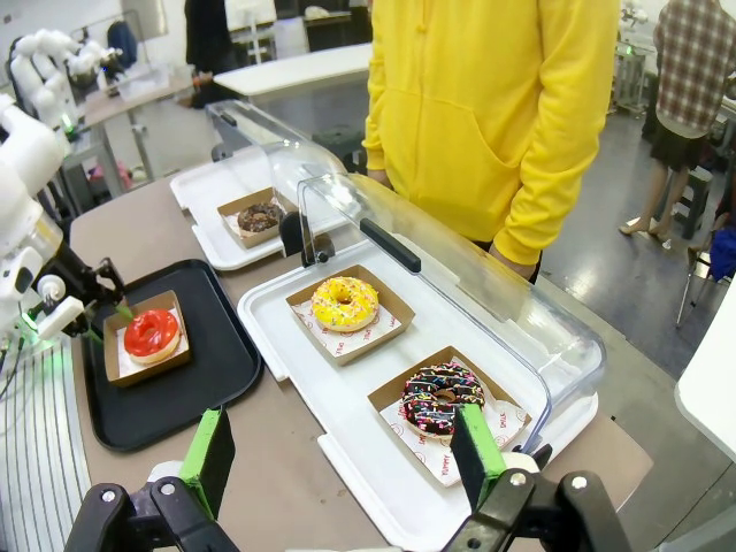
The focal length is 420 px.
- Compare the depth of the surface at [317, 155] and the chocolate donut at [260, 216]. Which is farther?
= chocolate donut at [260, 216]
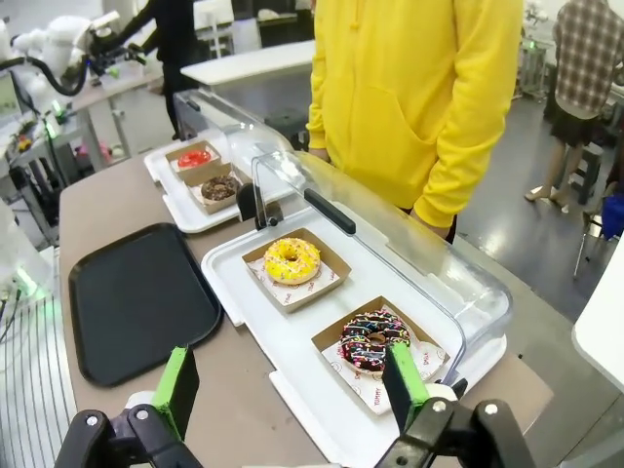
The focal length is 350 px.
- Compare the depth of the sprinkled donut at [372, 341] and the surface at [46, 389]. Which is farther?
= surface at [46, 389]
